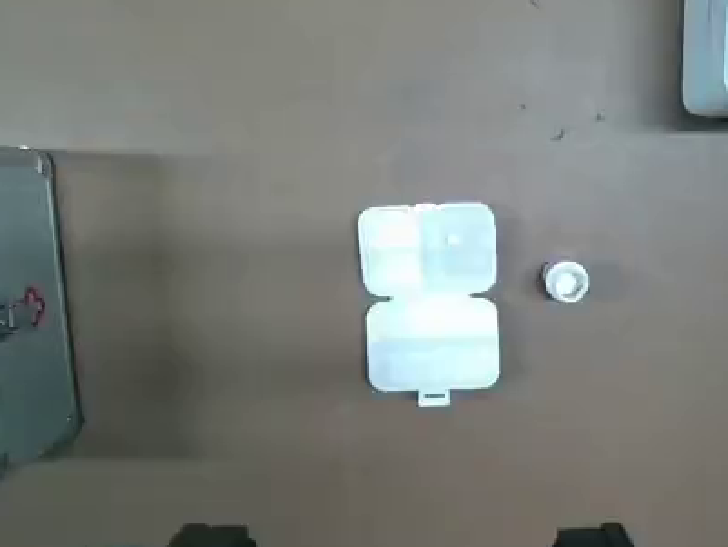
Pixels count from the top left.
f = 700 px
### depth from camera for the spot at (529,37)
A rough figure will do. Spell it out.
fifty-six centimetres

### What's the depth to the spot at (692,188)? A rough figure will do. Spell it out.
fifty-five centimetres

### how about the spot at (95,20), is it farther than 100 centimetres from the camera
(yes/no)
no

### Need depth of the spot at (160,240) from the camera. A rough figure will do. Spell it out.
sixty-three centimetres

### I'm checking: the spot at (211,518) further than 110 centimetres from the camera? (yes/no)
no

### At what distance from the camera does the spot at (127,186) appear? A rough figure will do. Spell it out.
sixty-two centimetres

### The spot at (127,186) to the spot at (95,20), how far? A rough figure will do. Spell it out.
thirteen centimetres

